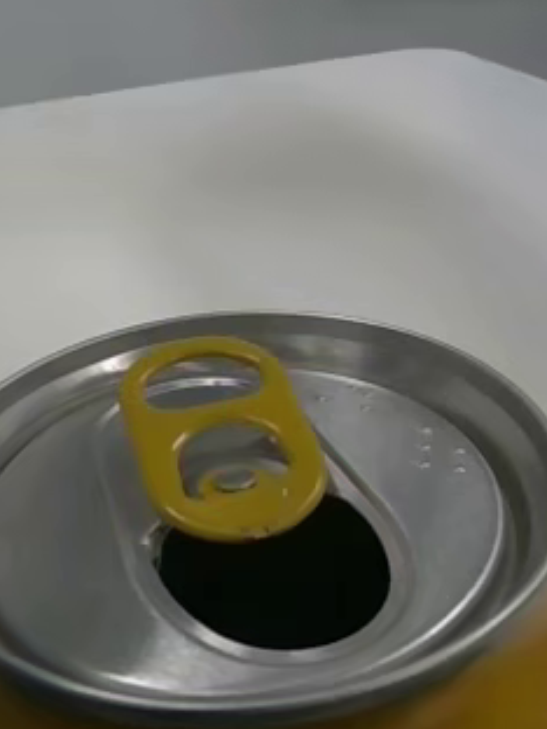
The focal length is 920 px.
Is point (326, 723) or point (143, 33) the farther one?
point (143, 33)

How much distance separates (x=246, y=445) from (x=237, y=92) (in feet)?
2.256

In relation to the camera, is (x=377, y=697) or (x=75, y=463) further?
(x=75, y=463)

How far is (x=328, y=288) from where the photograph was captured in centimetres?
41.0

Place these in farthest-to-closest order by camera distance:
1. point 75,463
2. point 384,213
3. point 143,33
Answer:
point 143,33 → point 384,213 → point 75,463

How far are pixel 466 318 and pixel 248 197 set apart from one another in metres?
0.181

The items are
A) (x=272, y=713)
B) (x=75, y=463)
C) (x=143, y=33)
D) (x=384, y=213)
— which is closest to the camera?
(x=272, y=713)

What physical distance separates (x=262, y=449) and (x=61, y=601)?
23 millimetres

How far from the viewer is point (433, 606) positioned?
6.6cm

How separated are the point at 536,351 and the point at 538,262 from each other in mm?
83

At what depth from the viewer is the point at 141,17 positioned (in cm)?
131.4

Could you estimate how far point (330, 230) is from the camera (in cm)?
46.9

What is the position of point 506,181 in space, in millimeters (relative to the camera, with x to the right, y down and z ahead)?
(127, -99, 522)

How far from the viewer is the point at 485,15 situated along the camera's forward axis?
148.9cm

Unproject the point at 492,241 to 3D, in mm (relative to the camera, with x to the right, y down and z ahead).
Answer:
(102, -57, 447)

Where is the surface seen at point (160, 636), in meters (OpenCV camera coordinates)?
(-0.008, 0.019, 0.064)

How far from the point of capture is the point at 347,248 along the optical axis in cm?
44.7

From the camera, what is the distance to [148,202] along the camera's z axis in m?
0.514

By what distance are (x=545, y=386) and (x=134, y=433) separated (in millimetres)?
269

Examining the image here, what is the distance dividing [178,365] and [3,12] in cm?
130.2

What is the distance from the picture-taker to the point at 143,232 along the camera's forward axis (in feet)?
1.554

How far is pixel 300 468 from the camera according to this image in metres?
0.078

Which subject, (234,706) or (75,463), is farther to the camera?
(75,463)
